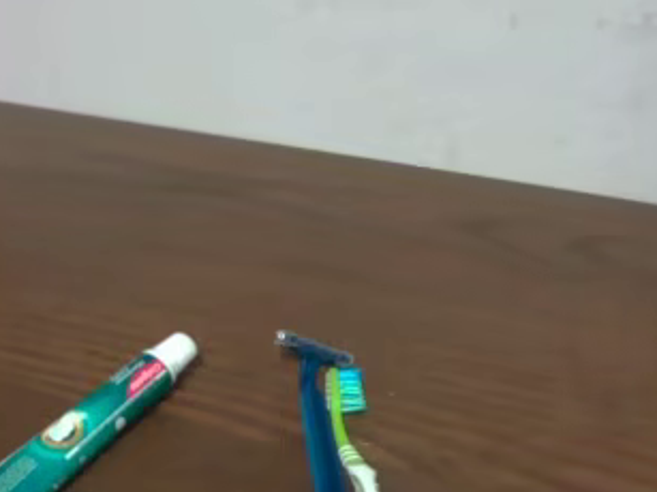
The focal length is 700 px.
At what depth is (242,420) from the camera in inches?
13.61

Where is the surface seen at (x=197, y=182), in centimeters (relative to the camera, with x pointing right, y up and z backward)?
(-10.2, 5.0, -57.9)

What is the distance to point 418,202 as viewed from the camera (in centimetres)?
56.4

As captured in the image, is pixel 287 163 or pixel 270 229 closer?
pixel 270 229

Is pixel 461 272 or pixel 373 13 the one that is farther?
pixel 373 13

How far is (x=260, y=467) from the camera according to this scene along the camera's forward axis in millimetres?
319

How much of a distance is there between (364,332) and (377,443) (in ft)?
0.295

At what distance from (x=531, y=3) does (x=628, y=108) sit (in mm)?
116

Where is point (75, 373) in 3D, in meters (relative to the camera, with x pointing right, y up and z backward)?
(-0.129, -0.066, -0.375)

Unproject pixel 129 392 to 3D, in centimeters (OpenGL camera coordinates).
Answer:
(-9.1, -6.8, -33.4)

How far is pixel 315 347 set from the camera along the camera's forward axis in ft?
1.217

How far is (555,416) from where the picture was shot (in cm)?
35.0

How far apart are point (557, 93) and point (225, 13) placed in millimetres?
283

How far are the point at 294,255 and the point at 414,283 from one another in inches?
3.36

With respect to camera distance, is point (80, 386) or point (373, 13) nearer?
point (80, 386)

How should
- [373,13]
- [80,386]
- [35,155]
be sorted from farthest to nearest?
[35,155], [373,13], [80,386]

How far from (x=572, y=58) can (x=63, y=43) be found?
17.48 inches

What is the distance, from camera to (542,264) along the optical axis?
485mm

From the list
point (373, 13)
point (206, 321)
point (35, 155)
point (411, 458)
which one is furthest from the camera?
point (35, 155)

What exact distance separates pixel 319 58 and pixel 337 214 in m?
0.147

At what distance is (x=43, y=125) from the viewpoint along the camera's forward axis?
0.668 m

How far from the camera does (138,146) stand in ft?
2.081

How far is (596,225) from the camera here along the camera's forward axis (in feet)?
1.766
